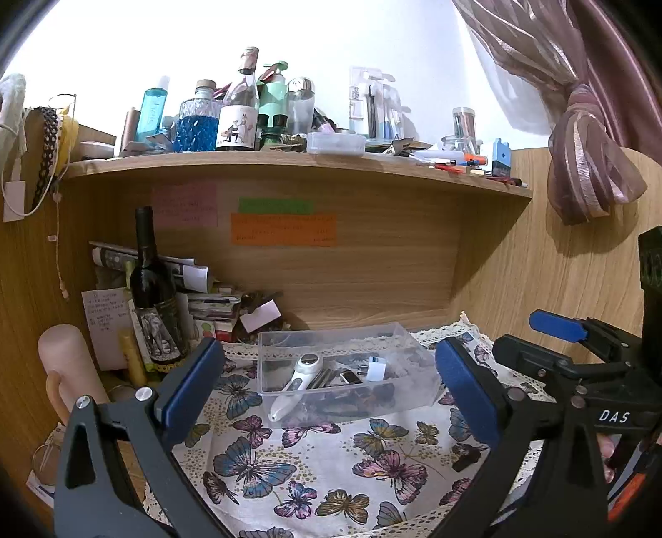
### Which object, the surface at column 377, row 388 or the butterfly-print cloth located at column 296, row 464, has more distance to the camera? If something is missing from the image, reply can't see it.
surface at column 377, row 388

